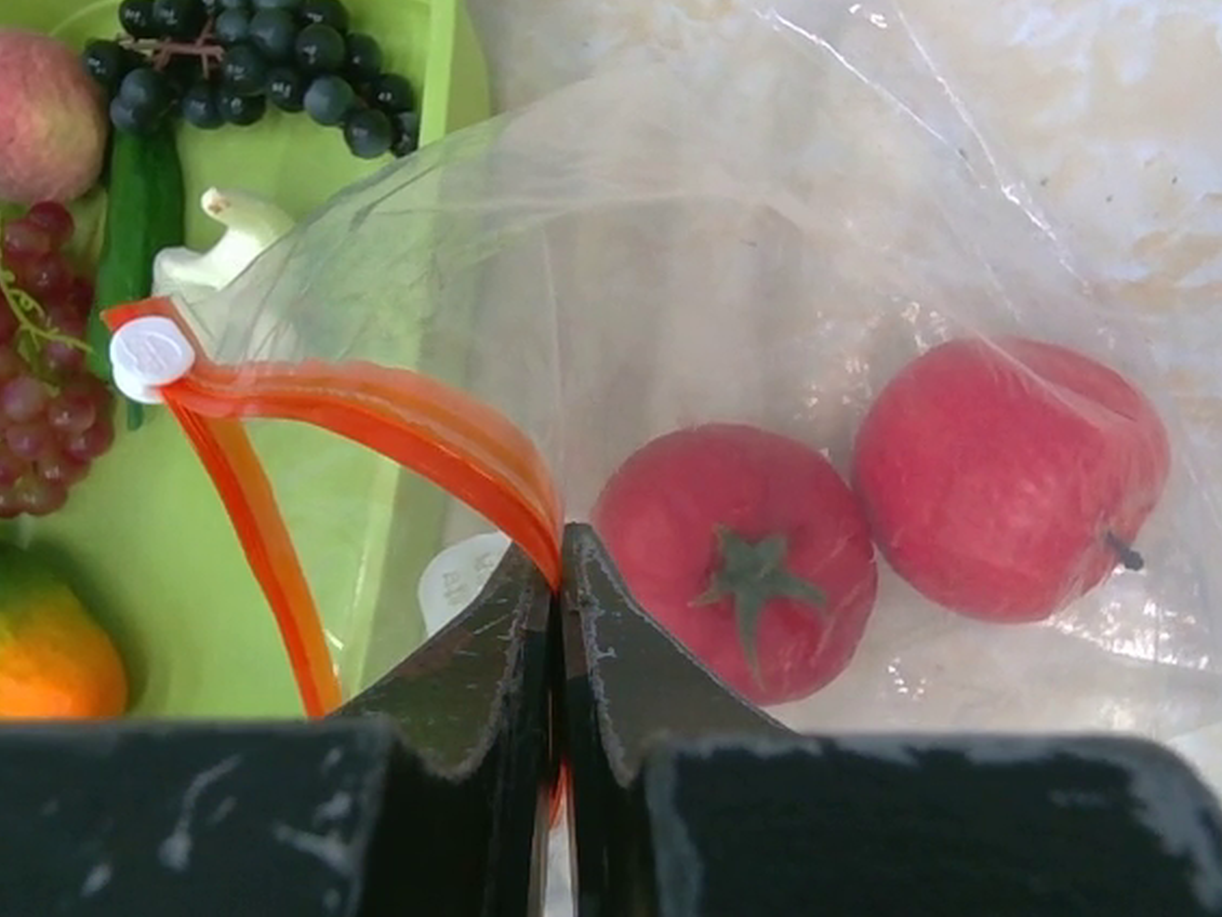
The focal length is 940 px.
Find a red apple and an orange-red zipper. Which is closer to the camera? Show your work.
Red apple: pixel (1008, 476), depth ~ 23.7 cm
Orange-red zipper: pixel (383, 416), depth ~ 13.0 cm
Compare the depths: 13.0 < 23.7
Closer: orange-red zipper
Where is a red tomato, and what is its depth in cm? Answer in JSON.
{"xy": [736, 559], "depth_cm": 24.2}
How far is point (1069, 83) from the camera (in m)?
0.292
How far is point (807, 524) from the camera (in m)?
0.253
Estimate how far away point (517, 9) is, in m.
0.359
